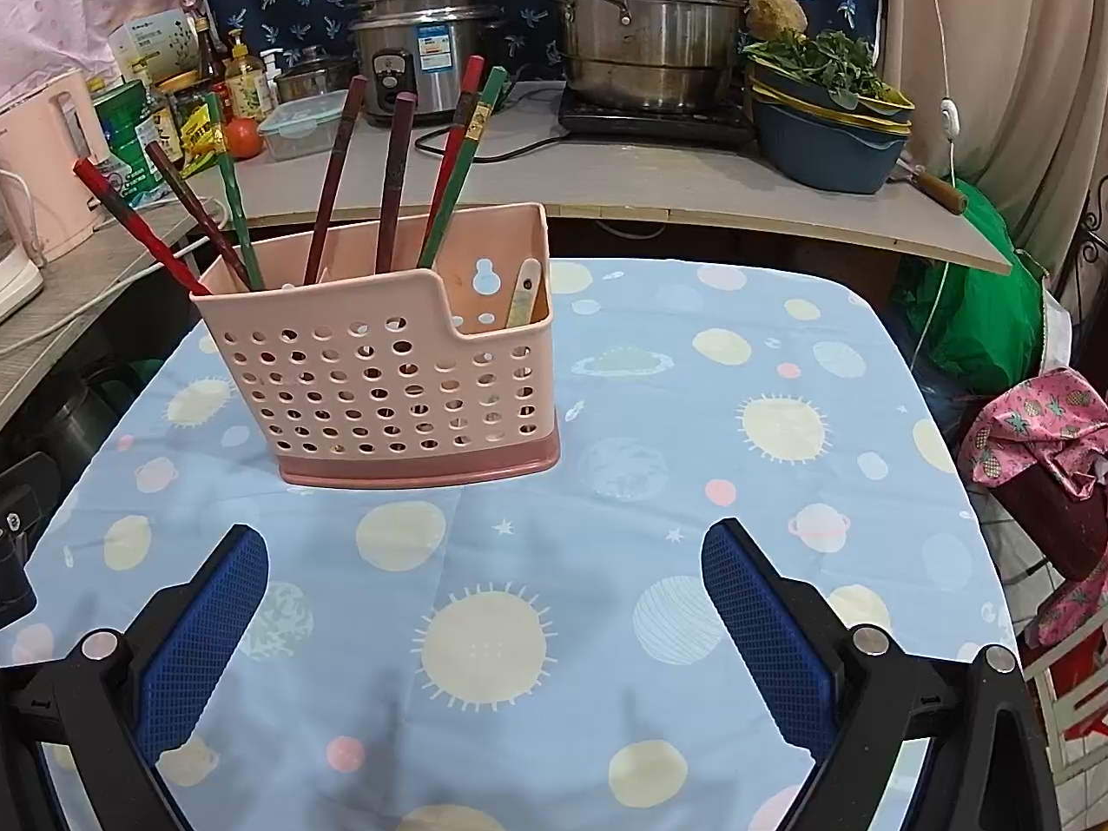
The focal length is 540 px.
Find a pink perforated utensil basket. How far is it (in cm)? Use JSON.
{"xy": [369, 379], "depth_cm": 27.5}
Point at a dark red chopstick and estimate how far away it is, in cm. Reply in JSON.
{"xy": [89, 174], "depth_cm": 17.8}
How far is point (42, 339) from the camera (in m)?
0.41
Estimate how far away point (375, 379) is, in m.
0.28
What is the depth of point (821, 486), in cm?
28.5
